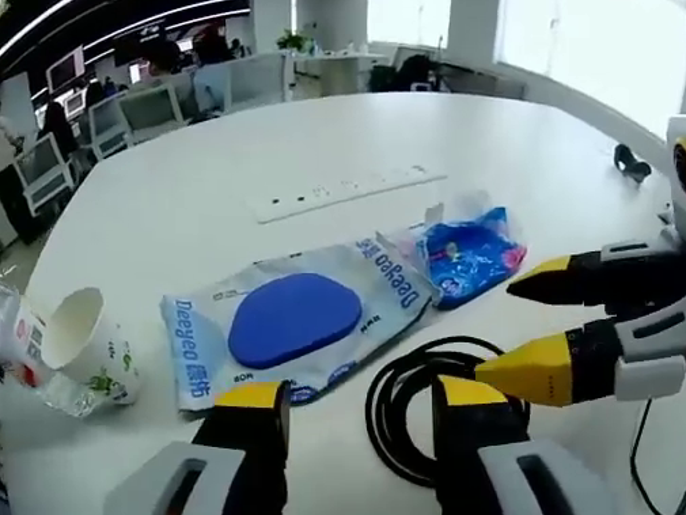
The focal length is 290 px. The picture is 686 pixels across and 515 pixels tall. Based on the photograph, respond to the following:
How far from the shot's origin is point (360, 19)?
3316 mm

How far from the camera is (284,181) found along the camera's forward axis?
40.8 cm

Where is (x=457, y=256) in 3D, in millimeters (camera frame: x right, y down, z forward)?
(112, -1, 268)

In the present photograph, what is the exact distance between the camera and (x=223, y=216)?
0.348 m

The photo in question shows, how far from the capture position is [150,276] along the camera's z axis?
27.3 cm

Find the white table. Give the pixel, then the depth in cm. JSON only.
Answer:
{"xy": [228, 171], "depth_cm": 44.4}

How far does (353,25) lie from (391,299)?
16.336ft

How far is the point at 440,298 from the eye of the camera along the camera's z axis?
232mm

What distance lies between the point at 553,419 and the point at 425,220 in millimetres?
206

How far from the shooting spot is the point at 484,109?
811 millimetres

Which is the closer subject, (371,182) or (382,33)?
(371,182)

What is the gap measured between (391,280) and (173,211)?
1.078 feet

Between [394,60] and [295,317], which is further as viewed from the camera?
[394,60]

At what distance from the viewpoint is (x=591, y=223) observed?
0.344m

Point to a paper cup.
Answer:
(90, 353)

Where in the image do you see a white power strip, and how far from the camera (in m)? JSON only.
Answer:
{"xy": [348, 192], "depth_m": 0.380}

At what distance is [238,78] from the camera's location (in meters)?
1.457

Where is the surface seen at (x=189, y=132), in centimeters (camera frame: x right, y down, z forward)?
(-42.0, -34.0, 65.1)

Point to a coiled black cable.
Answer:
(421, 390)

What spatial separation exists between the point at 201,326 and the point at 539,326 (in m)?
0.303

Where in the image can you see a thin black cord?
[633, 458]

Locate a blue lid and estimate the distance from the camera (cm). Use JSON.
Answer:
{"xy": [294, 322], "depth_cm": 21.9}

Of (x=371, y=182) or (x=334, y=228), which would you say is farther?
(x=371, y=182)
